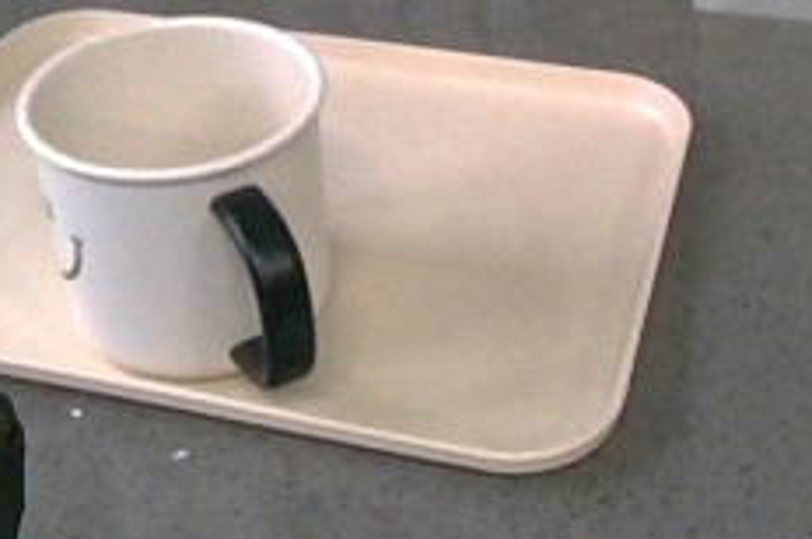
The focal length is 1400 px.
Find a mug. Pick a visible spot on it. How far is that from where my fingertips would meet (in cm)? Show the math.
Where the fingertips would meet: at (596, 442), depth: about 10.0 cm
Mug: at (173, 131), depth: about 47.4 cm
Ahead = object depth - fingertip depth = 47.4 - 10.0 = 37.4 cm
Right of the fingertips: about -11.5 cm
Down from the fingertips: about -2.2 cm
Total distance = sqrt(ahead^2 + right^2 + down^2) = sqrt(37.4^2 + (-11.5)^2 + (-2.2)^2) = 39.2 cm
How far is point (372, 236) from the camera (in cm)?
52.0
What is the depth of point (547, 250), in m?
0.513
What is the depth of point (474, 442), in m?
0.429
